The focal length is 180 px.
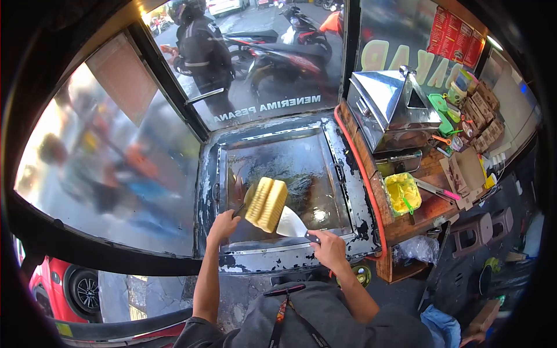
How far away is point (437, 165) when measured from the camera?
63.9cm

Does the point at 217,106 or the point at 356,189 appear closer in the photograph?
the point at 356,189

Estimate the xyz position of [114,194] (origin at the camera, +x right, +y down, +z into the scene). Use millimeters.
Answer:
(-1186, 184, 884)

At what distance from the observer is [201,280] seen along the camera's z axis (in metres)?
0.360

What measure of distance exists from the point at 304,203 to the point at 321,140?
310 mm

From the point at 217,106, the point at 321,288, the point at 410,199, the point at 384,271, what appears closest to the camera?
the point at 321,288

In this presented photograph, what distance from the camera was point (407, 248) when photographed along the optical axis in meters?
0.606

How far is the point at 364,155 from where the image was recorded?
0.642 meters

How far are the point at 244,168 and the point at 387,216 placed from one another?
0.614 meters

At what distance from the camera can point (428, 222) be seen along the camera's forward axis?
0.531 metres

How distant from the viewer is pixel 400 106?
1.443 ft

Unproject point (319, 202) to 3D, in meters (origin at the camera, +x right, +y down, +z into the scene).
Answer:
(0.168, 0.127, 0.676)

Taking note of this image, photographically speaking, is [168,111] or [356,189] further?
[168,111]

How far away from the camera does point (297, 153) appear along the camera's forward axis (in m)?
0.801

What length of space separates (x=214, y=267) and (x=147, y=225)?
90.6 centimetres

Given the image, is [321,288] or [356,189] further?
[356,189]

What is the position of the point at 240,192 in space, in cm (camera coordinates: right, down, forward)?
(-15.5, 10.0, 74.7)

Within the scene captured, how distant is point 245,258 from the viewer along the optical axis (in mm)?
591

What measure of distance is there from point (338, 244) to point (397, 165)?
0.444 meters

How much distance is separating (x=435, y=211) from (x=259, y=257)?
75.9cm

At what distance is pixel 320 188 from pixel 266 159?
274 millimetres

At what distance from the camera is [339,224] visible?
61.2 centimetres

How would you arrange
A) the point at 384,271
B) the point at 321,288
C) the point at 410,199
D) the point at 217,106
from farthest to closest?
the point at 217,106 → the point at 384,271 → the point at 410,199 → the point at 321,288
